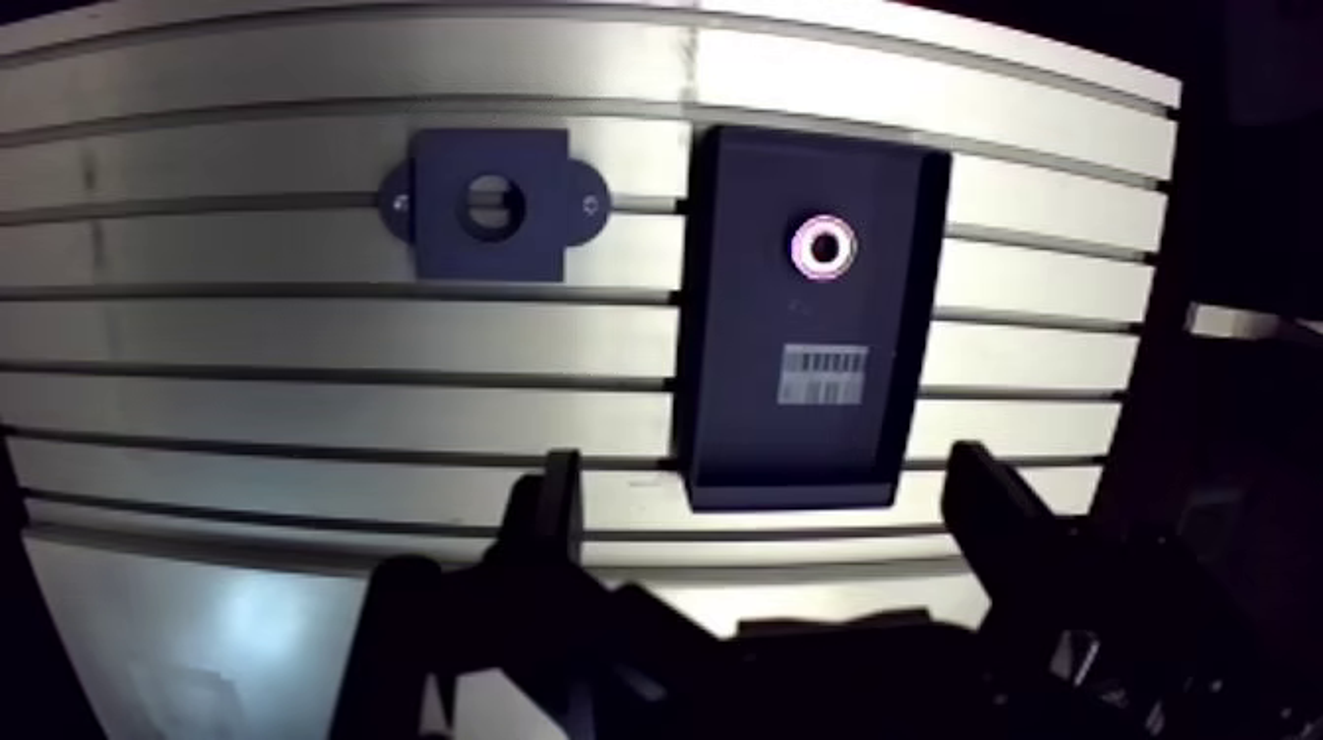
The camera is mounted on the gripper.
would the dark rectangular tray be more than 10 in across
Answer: No
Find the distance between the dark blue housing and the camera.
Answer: Roughly 14.7 in from the viewpoint.
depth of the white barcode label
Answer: 16.6 in, roughly.
